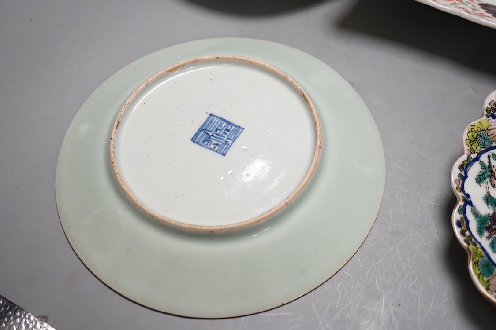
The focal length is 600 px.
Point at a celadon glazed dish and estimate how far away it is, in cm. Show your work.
Location: (219, 176)
Opposite edges: (58, 203), (383, 152)
Apparent size = √((383 - 58)² + (203 - 152)²) = 329 px
True size ≈ 24.8 cm
Depth = focal length × true size / apparent size = 600 × 24.8 / 329 = 45.2 cm
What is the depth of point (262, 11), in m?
0.596
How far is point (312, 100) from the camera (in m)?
0.486
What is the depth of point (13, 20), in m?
0.594
